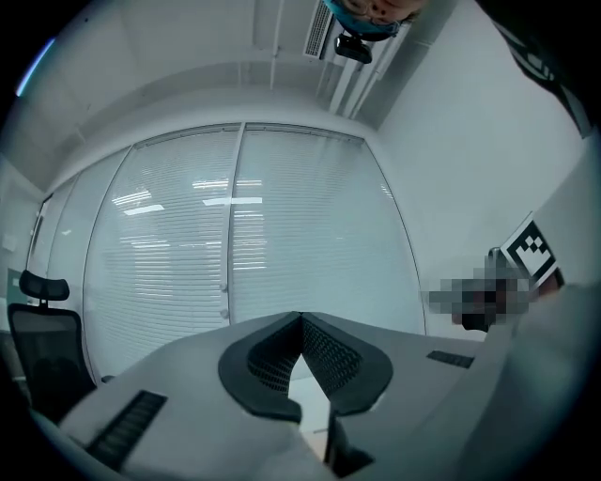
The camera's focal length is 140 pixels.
For the surface at [340, 134] and the surface at [286, 197], how much farther from the camera is the first?
A. 32 centimeters
B. 68 centimeters
C. 144 centimeters
-> A
What depth would a depth sensor at the camera report for the surface at [396, 197]?
A. 205 centimeters
B. 64 centimeters
C. 139 centimeters
D. 94 centimeters
-> D
The surface at [317, 116] or the surface at [236, 127]: which one is farther away from the camera?
A. the surface at [317, 116]
B. the surface at [236, 127]
-> A
Is the distance from the camera to the surface at [381, 178] smaller than the distance from the camera to the surface at [278, 176]?
A. No
B. Yes
-> A
I'd like to know the distance between the surface at [340, 134] and the surface at [278, 176].
A. 79 centimeters
B. 116 centimeters
C. 54 centimeters
-> A
how far is the surface at [236, 127] from the surface at [381, 178] in real life
A. 71 centimeters
B. 122 centimeters
-> B
